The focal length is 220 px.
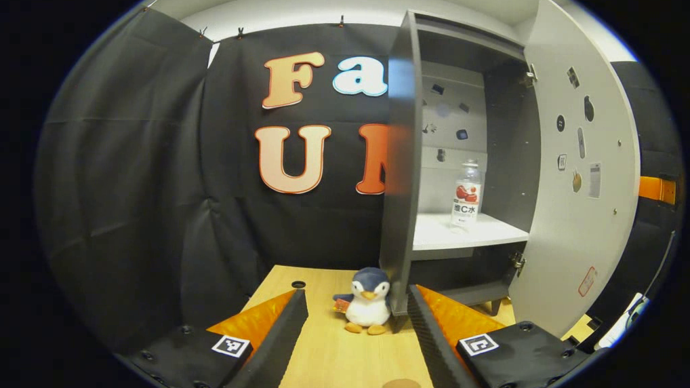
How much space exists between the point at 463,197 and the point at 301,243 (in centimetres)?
68.0

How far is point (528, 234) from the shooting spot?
1.291 feet

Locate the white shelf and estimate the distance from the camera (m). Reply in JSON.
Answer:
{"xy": [465, 231], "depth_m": 0.454}

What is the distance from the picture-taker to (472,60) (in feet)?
1.610

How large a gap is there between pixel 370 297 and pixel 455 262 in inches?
14.45

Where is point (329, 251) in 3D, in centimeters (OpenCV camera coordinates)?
(-6.9, 27.7, 88.4)

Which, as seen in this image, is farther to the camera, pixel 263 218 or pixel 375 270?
pixel 263 218

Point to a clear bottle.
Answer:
(466, 195)

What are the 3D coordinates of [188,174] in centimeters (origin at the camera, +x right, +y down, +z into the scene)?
(-63.6, -8.7, 70.0)

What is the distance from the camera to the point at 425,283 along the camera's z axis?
0.535m

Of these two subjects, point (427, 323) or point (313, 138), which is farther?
point (313, 138)

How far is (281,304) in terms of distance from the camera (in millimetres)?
123

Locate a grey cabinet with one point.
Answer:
(401, 170)

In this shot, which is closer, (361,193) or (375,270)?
(375,270)

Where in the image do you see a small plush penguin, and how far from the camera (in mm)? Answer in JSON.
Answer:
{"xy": [367, 299], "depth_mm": 471}

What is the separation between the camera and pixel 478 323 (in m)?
0.080

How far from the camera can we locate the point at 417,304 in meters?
0.116

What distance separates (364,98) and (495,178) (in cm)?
60.6

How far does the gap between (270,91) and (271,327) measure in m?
0.965

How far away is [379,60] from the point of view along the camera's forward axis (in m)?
0.765

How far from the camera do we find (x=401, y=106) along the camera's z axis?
0.453 metres

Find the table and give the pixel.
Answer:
(330, 367)
